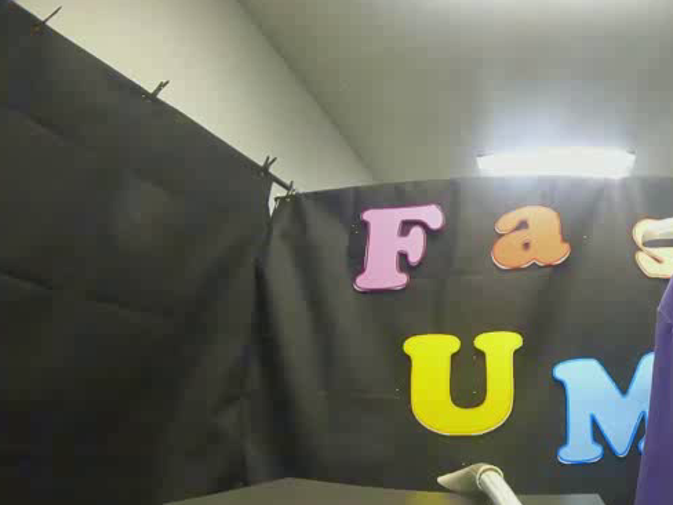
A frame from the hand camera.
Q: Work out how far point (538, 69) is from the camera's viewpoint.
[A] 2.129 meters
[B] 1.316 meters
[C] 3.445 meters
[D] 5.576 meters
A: [A]
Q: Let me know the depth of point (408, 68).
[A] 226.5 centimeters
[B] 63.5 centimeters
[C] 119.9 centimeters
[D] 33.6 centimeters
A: [A]
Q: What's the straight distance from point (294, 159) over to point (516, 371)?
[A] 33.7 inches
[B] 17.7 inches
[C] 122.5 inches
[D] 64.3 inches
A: [D]
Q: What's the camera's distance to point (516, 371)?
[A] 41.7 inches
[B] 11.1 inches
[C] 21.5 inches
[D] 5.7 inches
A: [A]
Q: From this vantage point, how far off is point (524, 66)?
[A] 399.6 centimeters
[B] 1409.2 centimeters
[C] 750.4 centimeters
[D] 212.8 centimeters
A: [D]
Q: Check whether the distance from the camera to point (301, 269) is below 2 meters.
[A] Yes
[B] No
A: [A]
